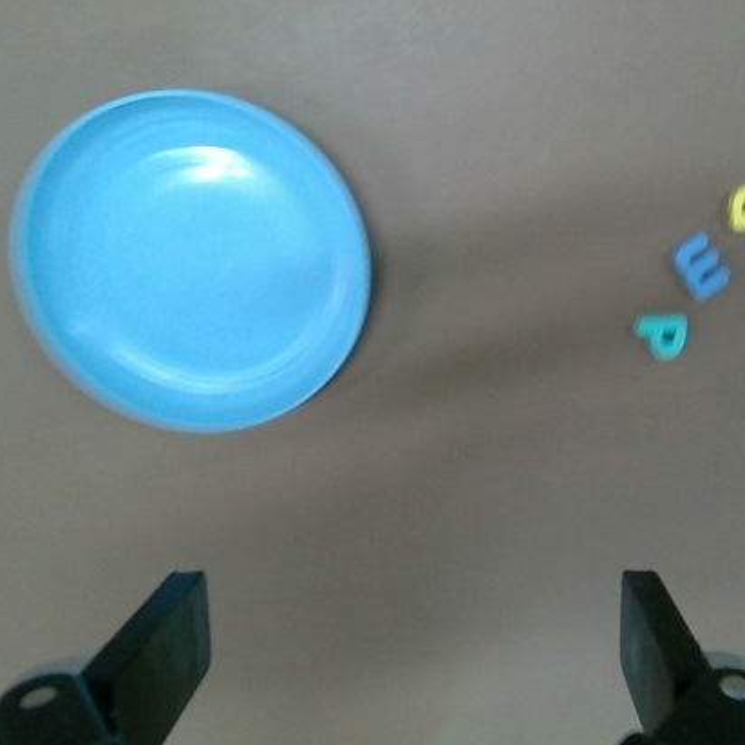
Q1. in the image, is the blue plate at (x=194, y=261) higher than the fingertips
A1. Yes

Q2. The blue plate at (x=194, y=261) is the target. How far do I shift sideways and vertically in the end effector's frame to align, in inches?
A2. Left by 5.8 in / up by 3.0 in

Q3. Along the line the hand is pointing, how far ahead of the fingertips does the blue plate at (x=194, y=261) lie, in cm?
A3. 25.8 cm

